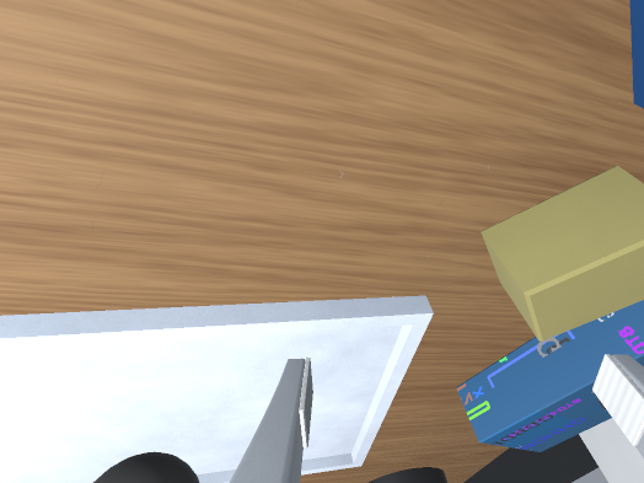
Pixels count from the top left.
> How far is the box at column 565, row 366 from me, looking through this camera? (in millimetres)
195
> What's the z-distance of the block at column 589, row 252 from the camera? (in millimetres)
119
> Find the distance between the tray at column 157, row 392 and the camera. (in millimetres)
189
> Of the two, the surface at column 229, row 269 and the surface at column 586, row 360, which is closest to the camera?
surface at column 229, row 269
